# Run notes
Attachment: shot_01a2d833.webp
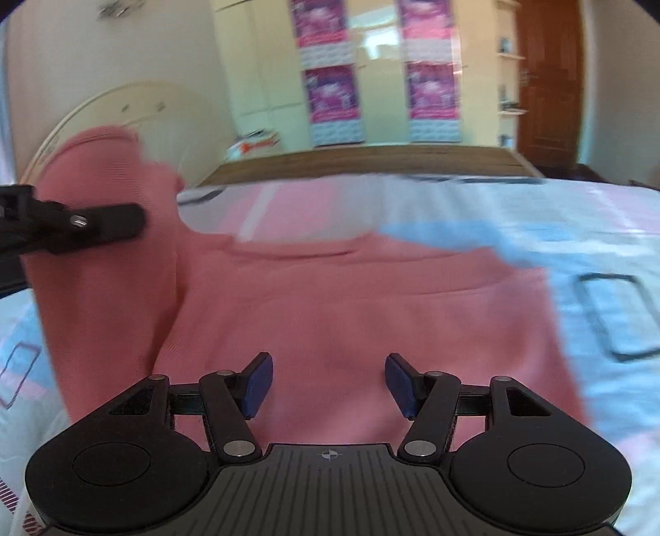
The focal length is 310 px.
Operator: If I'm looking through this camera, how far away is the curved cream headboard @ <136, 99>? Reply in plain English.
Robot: Depth: 107.1 centimetres.
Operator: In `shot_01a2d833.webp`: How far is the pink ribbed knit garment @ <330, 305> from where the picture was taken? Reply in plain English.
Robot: 24.8 centimetres from the camera.
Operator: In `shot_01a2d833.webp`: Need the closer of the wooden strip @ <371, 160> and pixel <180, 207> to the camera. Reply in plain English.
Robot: Pixel <180, 207>, I think.
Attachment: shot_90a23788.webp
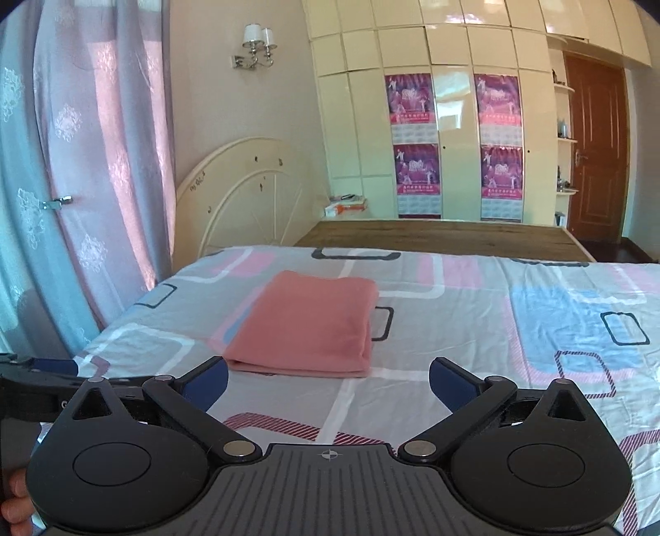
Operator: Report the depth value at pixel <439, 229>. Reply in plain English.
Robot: It's 200.2 centimetres away.
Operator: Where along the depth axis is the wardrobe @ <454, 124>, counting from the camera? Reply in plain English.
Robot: Approximately 214.5 centimetres.
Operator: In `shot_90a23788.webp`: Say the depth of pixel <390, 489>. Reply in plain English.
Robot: Approximately 4.5 centimetres.
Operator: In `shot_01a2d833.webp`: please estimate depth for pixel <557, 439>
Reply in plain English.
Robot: 4.9 centimetres from the camera.
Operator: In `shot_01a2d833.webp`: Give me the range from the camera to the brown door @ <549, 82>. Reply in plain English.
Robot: That's 183.3 centimetres.
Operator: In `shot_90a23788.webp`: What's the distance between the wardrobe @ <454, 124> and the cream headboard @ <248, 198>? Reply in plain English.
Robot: ~180.8 centimetres
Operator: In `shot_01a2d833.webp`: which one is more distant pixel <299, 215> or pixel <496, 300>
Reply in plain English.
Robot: That would be pixel <299, 215>.
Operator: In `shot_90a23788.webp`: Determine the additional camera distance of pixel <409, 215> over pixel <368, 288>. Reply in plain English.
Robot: Around 202.4 centimetres deeper.
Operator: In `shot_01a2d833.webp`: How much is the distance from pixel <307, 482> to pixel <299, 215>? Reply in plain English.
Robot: ~36.8 centimetres
